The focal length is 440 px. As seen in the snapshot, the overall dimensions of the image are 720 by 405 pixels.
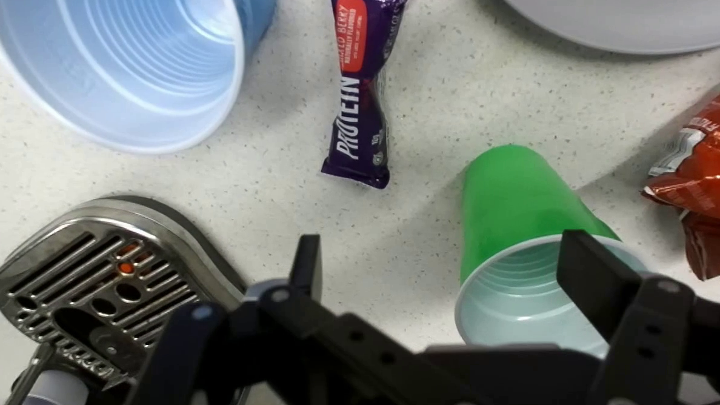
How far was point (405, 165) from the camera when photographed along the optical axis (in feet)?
1.007

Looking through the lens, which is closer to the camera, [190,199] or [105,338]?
[190,199]

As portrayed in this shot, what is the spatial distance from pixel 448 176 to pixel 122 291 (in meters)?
0.260

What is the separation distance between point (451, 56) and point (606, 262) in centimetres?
17.0

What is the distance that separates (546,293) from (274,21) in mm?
223

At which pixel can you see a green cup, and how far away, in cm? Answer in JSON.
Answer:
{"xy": [520, 220], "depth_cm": 20.2}

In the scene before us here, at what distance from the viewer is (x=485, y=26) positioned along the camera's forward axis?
0.827 feet

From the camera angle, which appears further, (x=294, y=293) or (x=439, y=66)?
(x=439, y=66)

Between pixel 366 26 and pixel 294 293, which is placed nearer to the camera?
pixel 294 293

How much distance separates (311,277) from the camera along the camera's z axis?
127 mm

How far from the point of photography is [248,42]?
167 millimetres

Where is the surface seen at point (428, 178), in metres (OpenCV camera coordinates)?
(0.048, -0.017, 0.311)

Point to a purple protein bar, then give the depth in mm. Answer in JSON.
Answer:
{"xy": [359, 96], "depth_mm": 245}

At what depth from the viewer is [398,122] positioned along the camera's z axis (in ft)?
0.949

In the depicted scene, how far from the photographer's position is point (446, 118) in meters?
0.285

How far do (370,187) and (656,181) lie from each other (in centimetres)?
17.3

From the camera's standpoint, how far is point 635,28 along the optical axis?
23.6 centimetres

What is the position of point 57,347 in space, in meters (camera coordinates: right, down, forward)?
(-0.242, 0.116, 0.353)

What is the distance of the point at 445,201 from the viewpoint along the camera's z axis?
12.65 inches
